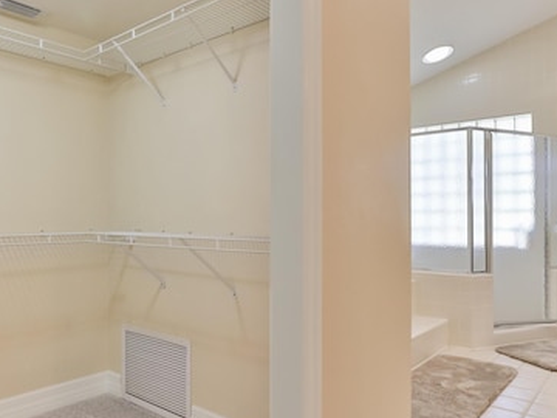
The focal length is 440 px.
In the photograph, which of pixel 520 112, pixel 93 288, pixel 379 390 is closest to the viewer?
pixel 379 390

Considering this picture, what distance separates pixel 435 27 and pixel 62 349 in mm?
3387

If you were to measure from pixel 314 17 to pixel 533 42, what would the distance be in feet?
12.2

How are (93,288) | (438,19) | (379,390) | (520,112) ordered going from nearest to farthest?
1. (379,390)
2. (93,288)
3. (438,19)
4. (520,112)

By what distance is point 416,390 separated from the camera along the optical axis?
99.8 inches

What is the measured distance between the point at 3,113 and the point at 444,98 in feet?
12.3

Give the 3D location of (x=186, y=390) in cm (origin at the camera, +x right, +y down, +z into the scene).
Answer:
(-44, 89, 219)

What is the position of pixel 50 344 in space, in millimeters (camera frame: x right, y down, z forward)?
(-1232, 738, 2482)

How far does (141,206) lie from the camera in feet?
8.21

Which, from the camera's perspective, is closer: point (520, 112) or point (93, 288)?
point (93, 288)

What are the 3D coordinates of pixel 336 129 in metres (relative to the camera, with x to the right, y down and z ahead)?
(0.17, -0.22, 1.23)

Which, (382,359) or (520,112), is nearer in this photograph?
(382,359)

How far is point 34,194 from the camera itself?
2.43m

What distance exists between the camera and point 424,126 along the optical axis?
4524 millimetres

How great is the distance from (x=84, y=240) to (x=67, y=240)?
90 mm

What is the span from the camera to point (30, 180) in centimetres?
241

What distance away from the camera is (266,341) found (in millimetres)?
1882

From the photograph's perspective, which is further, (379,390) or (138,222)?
(138,222)

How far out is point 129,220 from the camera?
2573mm

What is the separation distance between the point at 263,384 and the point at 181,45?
166cm

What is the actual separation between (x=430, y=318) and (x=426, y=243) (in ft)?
2.02

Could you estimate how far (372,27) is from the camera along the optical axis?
1396 millimetres

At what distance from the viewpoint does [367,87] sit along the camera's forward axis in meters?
1.37
